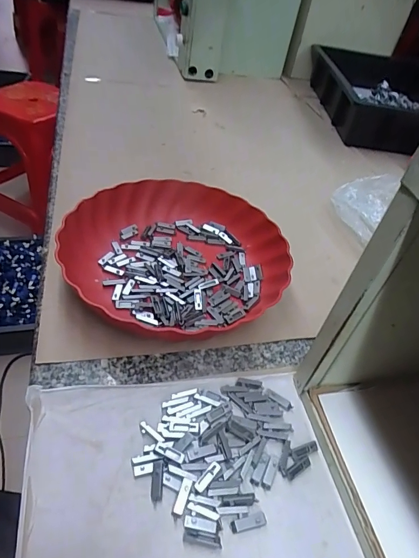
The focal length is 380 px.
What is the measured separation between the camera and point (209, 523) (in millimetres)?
265

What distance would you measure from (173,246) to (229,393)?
0.674 feet

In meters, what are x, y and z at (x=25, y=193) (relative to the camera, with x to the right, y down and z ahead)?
(-0.815, -0.378, 1.657)

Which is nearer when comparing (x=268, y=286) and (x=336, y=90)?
(x=268, y=286)

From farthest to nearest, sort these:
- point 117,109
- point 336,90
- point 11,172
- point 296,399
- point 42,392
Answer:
point 11,172
point 117,109
point 336,90
point 296,399
point 42,392

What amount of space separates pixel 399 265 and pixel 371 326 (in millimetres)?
65

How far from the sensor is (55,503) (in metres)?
0.264

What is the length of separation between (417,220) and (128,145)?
3.753 ft

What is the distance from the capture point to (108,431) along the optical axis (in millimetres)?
303

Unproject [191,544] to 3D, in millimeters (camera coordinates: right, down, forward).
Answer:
(-12, 182, 256)

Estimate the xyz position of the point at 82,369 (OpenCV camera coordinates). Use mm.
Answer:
(-114, 82, 337)

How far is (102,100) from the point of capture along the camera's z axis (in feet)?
3.310

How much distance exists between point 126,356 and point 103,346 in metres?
0.024

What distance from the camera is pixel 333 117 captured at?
0.805 m

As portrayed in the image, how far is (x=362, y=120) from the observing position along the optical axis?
718 mm

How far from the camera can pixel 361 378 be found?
33.8cm

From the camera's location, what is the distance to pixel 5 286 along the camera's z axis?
1147mm

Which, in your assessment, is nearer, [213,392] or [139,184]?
[213,392]

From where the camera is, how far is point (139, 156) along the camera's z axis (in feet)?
4.137

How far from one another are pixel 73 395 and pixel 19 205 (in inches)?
52.63

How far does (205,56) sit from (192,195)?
0.552 meters

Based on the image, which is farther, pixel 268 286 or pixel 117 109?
pixel 117 109

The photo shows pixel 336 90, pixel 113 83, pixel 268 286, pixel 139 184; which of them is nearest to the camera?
pixel 268 286
